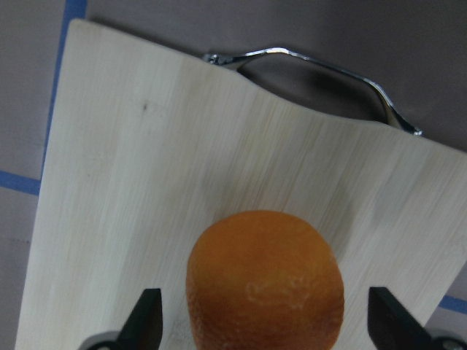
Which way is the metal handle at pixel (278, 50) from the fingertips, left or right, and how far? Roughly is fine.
7 millimetres to the right
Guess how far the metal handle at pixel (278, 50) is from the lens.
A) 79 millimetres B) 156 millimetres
B) 156 millimetres
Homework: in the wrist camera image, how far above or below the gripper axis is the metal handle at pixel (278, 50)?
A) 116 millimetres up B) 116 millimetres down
A) 116 millimetres up
